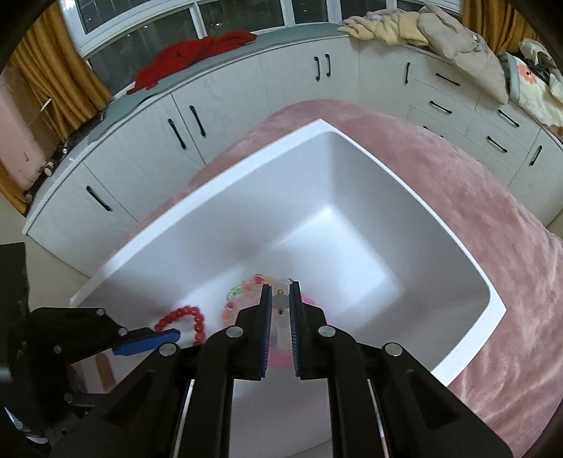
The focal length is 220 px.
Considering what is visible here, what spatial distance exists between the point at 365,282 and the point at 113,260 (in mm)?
220

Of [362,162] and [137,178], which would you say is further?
[137,178]

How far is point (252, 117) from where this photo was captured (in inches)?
31.00

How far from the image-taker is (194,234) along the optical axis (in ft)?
0.498

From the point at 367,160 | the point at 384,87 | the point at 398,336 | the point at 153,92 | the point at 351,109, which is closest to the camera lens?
the point at 367,160

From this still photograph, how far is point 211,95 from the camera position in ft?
1.983

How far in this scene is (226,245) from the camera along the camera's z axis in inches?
7.23

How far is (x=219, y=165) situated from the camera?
314 mm

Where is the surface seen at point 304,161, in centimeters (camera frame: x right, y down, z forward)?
(1.7, -5.4, 15.7)

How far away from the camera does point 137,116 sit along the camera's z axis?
47.6cm

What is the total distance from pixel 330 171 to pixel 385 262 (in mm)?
97

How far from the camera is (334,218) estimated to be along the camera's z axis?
220mm

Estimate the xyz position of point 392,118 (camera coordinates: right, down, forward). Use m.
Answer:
(0.164, -0.170, 0.256)

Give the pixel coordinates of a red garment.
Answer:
[197,53]

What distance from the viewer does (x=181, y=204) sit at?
0.458ft

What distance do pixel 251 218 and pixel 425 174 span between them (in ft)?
0.669

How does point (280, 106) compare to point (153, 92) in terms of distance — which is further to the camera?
point (280, 106)

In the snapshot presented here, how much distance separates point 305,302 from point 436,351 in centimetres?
12.3

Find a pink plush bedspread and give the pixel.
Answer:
[474, 197]
